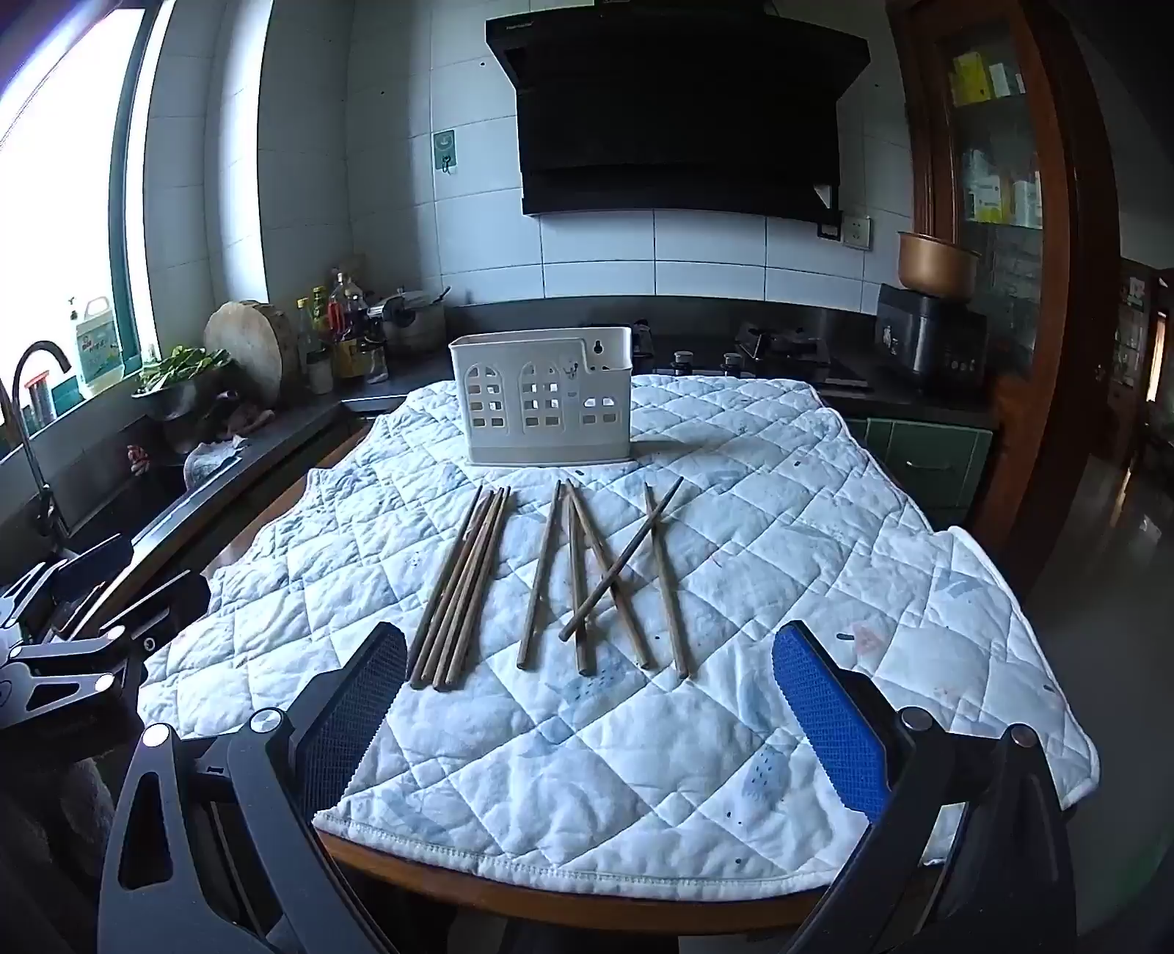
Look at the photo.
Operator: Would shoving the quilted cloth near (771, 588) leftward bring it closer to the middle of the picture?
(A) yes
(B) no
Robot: A
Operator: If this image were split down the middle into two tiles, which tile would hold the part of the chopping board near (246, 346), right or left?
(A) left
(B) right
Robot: A
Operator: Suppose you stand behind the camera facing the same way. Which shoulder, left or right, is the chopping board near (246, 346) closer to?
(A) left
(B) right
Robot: A
